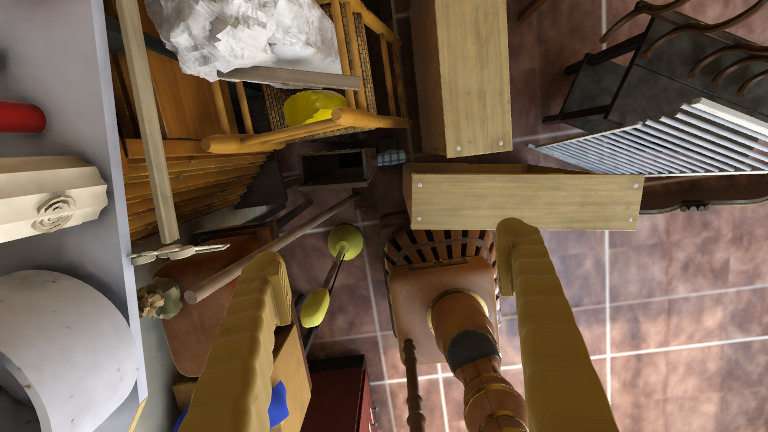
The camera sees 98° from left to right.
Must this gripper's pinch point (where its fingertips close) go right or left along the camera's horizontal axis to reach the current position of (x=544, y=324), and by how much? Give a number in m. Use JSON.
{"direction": "right", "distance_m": 0.048}

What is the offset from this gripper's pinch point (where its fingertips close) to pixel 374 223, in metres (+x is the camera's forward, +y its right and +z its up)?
(1.590, -0.056, -0.009)

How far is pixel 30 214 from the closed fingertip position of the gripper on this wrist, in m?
0.429

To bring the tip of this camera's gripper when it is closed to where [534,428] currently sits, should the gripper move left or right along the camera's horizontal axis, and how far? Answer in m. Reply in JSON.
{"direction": "right", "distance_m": 0.031}

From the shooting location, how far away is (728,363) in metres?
1.957

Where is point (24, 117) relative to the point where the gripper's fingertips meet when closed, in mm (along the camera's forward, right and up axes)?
(205, -474, 160)

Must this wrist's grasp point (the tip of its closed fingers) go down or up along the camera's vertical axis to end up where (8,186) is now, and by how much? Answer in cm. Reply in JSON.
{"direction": "up", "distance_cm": 6.3}

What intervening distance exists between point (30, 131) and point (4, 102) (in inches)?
1.69

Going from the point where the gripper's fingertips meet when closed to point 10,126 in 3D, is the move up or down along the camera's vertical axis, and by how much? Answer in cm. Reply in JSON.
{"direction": "up", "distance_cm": 14.5}

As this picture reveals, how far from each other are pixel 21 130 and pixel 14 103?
0.111 ft

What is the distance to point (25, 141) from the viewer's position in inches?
18.50

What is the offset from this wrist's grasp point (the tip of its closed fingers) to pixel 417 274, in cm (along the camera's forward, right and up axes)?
(91.4, 11.0, -16.9)

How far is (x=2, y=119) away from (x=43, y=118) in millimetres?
51

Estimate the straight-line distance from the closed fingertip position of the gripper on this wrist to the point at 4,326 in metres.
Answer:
0.461

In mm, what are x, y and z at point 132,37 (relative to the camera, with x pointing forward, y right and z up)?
(459, -345, 245)

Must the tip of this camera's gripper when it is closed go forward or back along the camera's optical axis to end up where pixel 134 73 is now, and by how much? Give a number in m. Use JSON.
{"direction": "forward", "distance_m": 0.231}

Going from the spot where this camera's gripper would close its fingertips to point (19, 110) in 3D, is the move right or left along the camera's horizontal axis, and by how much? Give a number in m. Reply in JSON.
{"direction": "left", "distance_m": 0.475}

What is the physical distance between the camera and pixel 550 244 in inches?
71.97

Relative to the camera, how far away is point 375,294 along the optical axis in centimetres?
190.6

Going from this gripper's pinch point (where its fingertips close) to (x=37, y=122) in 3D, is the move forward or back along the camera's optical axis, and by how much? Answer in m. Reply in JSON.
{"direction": "forward", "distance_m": 0.221}
